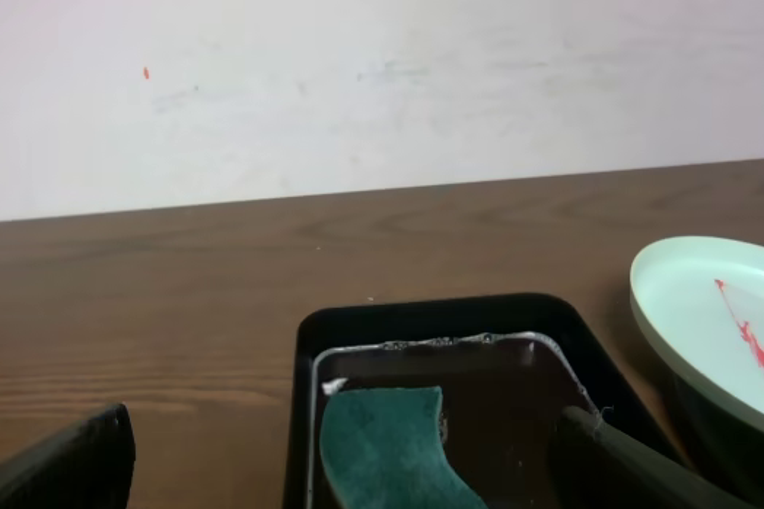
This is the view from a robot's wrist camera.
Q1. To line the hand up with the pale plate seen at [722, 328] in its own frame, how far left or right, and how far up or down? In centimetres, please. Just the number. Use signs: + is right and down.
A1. [25, 10]

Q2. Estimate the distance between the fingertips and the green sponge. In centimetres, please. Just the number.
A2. 16

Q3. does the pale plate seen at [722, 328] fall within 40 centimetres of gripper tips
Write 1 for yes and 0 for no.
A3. 1

